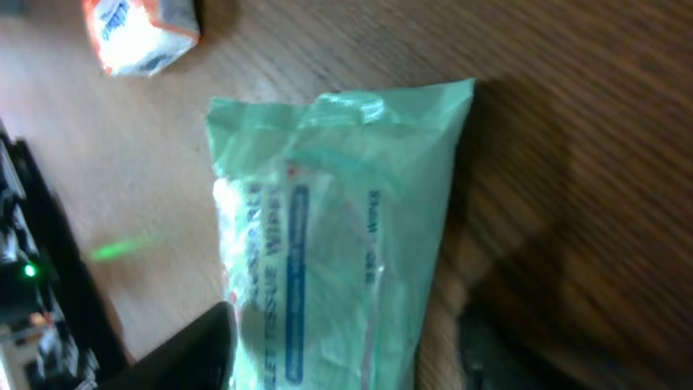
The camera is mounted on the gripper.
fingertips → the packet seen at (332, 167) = 44 millimeters
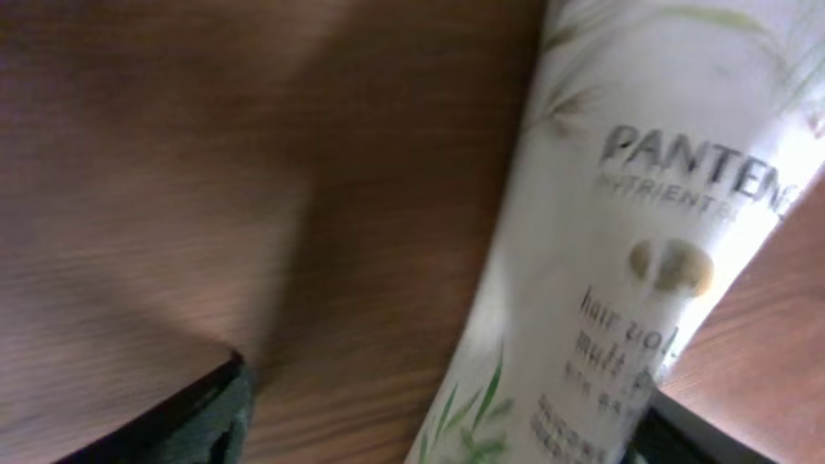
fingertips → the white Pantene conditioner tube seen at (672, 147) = 70 millimeters
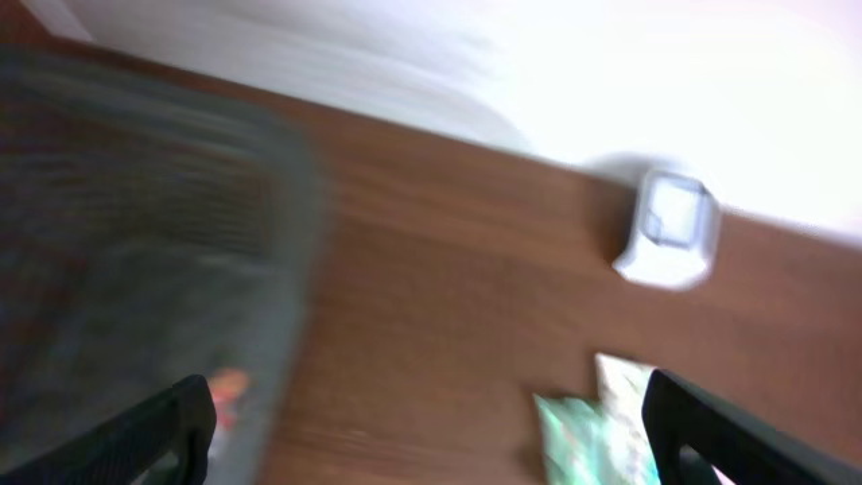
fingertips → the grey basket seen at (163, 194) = 378 millimeters
